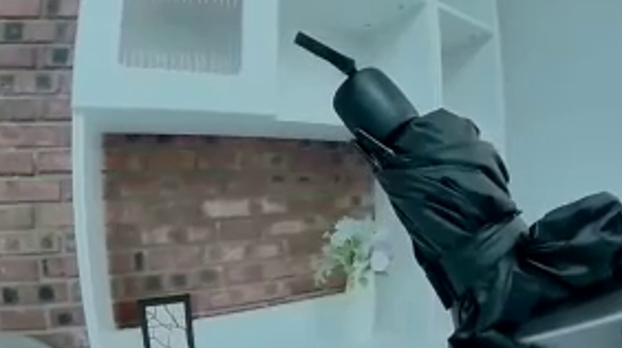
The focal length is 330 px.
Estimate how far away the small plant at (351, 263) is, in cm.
72.8
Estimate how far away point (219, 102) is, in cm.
46.8
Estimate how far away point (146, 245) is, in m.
0.722
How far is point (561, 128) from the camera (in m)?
0.977
